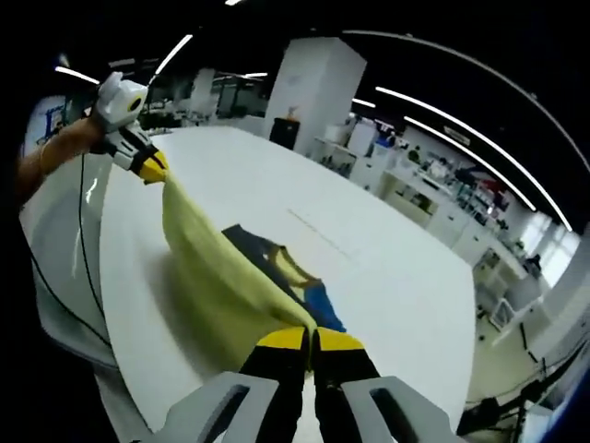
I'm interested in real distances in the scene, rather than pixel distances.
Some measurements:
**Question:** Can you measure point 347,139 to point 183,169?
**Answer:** 236.7 cm

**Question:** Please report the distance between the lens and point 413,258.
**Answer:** 61.4 cm

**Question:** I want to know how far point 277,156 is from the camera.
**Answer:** 110.6 cm

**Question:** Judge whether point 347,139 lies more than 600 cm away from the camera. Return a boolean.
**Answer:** false

